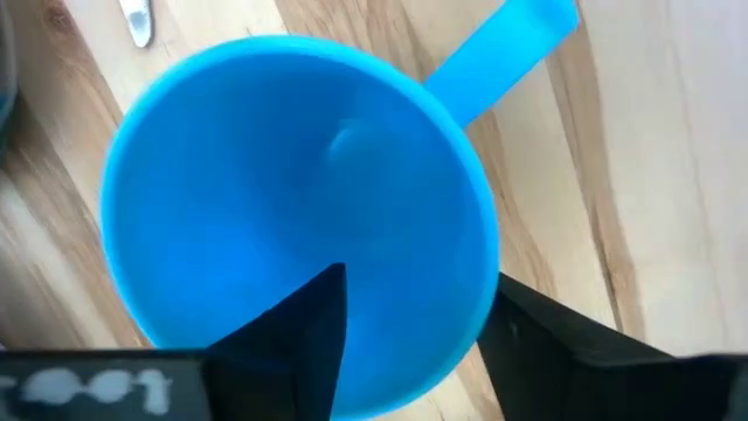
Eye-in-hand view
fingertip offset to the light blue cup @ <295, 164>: 0.04 meters left / 0.02 meters up / 0.05 meters forward
